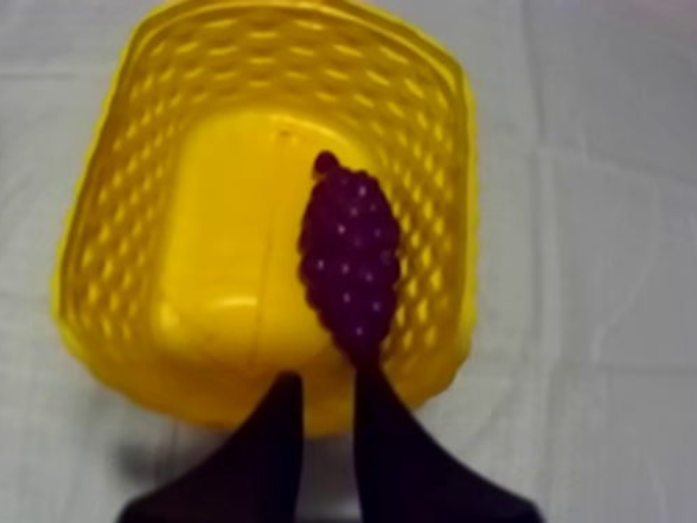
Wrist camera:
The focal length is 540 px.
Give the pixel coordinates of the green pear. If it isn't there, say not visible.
not visible
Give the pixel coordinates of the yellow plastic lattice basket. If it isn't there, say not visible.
102,251
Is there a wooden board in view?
No
